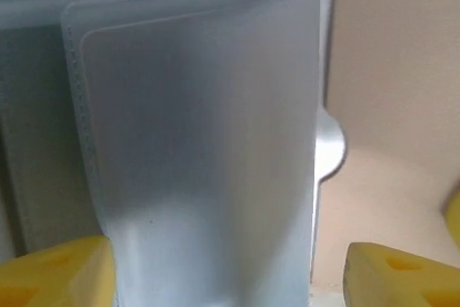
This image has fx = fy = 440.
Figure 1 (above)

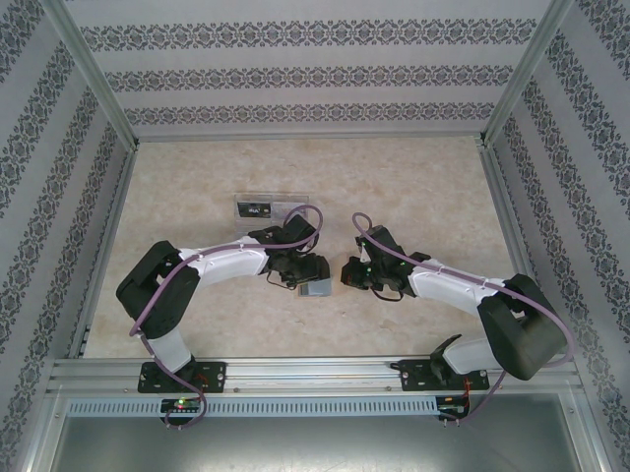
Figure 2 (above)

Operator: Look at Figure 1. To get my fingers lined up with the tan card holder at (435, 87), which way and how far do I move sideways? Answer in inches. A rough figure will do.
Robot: right: 2
